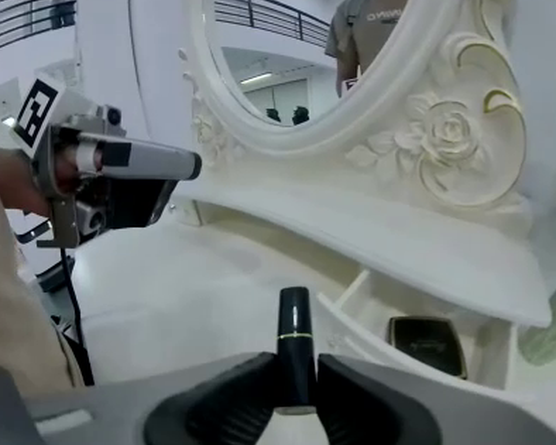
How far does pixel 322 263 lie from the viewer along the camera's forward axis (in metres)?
0.318

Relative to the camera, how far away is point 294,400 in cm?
8.6

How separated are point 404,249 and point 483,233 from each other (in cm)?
11.4

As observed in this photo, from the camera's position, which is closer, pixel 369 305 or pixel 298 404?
pixel 298 404

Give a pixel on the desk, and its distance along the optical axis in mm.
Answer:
[171, 300], 290 mm

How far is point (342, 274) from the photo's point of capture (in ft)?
0.947

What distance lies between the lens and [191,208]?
480mm

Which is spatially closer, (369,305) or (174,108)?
(369,305)

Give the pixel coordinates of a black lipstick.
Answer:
[294, 339]

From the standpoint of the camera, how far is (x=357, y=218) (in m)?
0.239

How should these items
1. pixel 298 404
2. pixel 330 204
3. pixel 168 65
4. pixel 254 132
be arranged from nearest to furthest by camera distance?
pixel 298 404, pixel 330 204, pixel 254 132, pixel 168 65

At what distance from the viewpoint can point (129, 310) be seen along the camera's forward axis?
27.9 centimetres

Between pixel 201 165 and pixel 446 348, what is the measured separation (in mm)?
267

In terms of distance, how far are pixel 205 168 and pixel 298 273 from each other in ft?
1.369

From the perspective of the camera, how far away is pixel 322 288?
270 millimetres

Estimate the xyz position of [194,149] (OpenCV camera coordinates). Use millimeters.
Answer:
(-229, -202, 563)

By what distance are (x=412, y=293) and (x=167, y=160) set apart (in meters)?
0.249

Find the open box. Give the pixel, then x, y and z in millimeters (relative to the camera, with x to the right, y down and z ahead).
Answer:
(370, 300), at (104, 86, 215)

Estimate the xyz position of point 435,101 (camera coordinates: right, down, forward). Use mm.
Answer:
(164, -137, 182)

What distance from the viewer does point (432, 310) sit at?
16.3 cm
